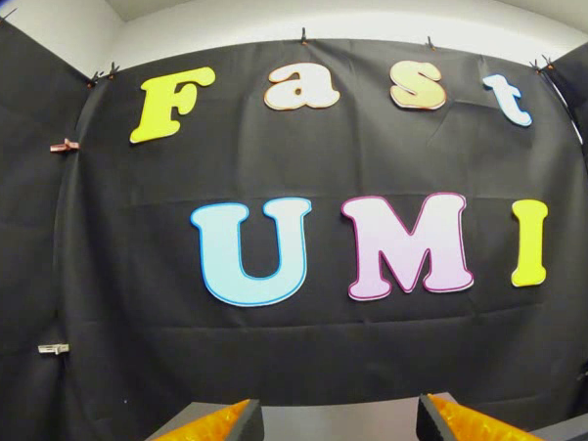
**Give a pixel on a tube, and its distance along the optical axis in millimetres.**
I don't see any tube in this image.

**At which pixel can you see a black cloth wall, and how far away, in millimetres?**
(332, 342), 696 mm

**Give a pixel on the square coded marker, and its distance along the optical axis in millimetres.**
I can't find the square coded marker in this picture.

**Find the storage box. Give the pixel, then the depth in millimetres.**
I can't find the storage box in this picture.

